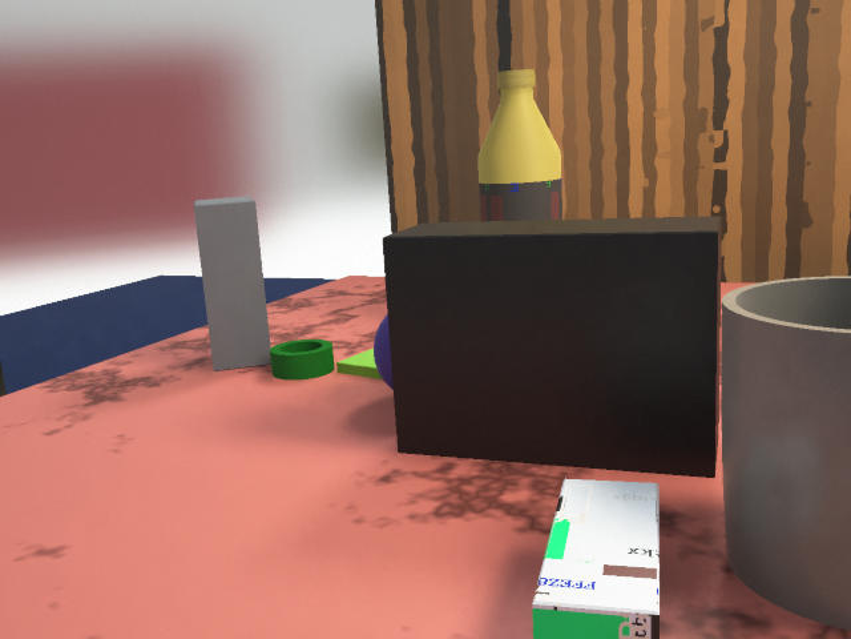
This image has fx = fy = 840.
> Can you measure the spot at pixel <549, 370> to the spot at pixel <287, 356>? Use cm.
25.2 cm
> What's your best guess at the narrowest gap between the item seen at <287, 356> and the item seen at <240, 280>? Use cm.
1.4 cm
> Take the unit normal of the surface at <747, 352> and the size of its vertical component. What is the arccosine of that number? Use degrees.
90 degrees
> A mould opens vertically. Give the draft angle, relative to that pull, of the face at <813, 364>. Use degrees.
0 degrees
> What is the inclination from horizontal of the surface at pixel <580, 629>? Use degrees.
90 degrees
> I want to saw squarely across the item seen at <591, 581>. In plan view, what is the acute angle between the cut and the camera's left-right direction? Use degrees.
16 degrees
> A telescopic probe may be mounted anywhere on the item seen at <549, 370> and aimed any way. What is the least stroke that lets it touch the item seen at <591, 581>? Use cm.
8.4 cm
